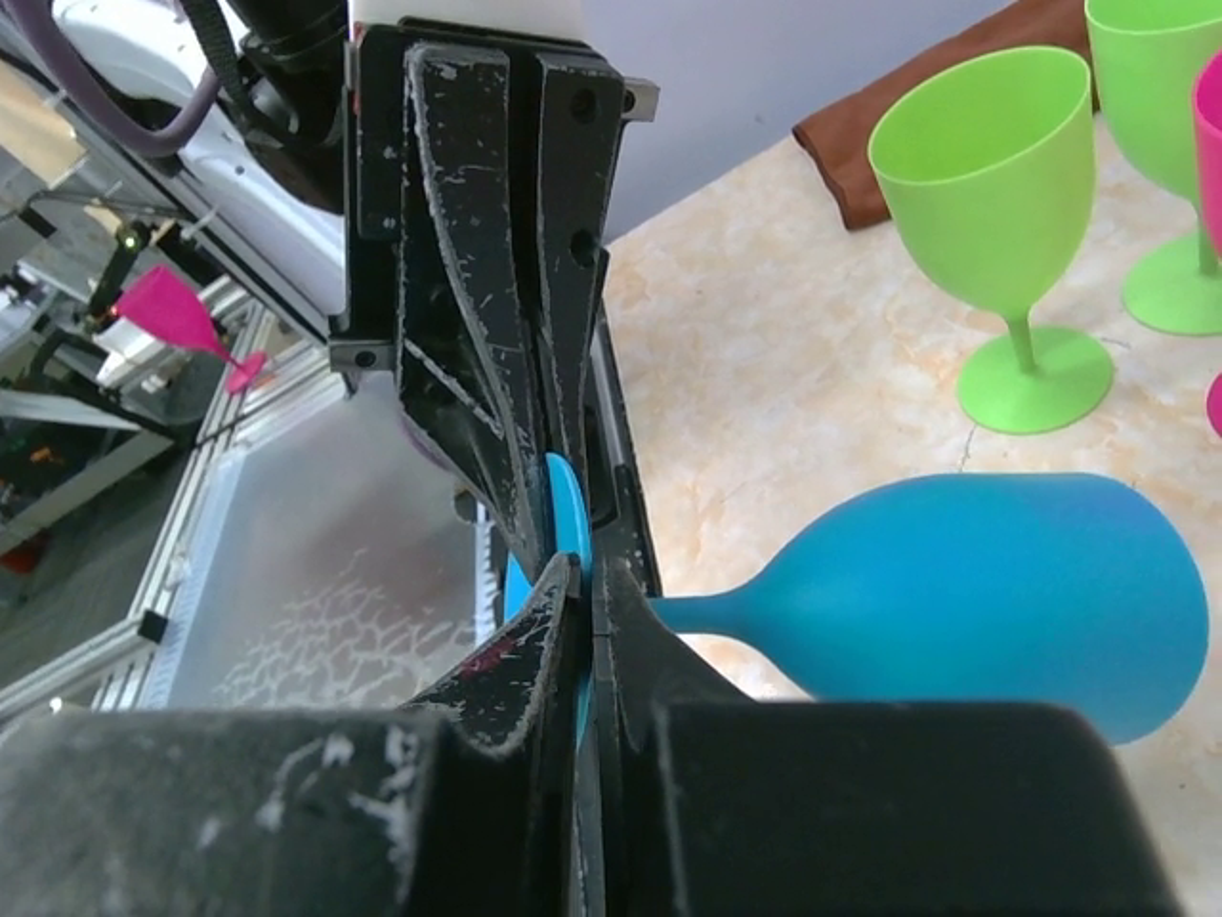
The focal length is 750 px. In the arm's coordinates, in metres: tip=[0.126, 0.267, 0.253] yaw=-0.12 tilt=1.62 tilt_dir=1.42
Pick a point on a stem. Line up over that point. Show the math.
Stem: at (1020, 329)
Going straight down, the gripper lands at: (883, 867)
Error right in the image ~ 0.135 m
Error up in the image ~ 0.216 m
Image right, in the arm's axes = (cos(yaw), sin(yaw)) = (cos(-0.12), sin(-0.12)) = (0.993, -0.120)
Image up, in the arm's axes = (-sin(yaw), cos(yaw)) = (0.120, 0.993)
Move = error right * image right + error up * image up = 0.135 * (0.993, -0.120) + 0.216 * (0.120, 0.993) = (0.160, 0.198) m
Target = tip + move = (0.126, 0.267) + (0.160, 0.198) = (0.286, 0.465) m
Distance to move = sqrt(0.160**2 + 0.198**2) = 0.255 m
Already lined up (within 0.02 m)? 0.255 >= 0.02, so no
